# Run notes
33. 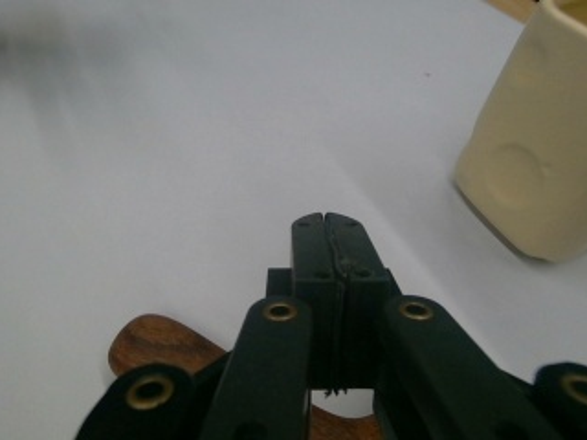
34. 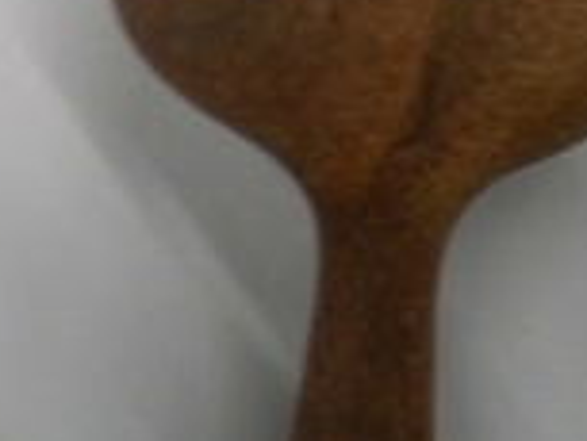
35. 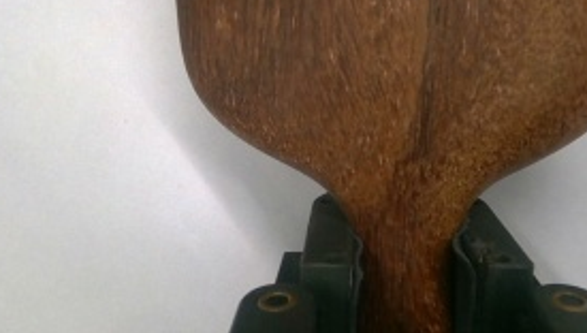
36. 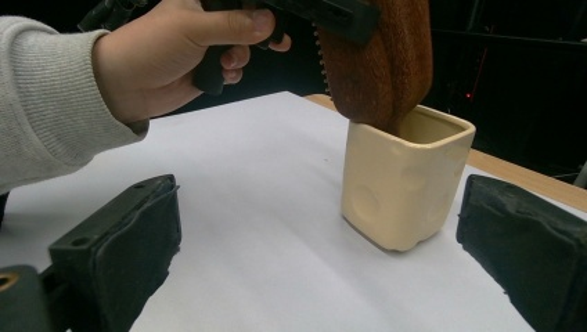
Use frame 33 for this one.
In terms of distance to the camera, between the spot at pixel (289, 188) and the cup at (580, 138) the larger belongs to the spot at pixel (289, 188).
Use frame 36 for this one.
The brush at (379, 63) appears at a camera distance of 8.4 inches.
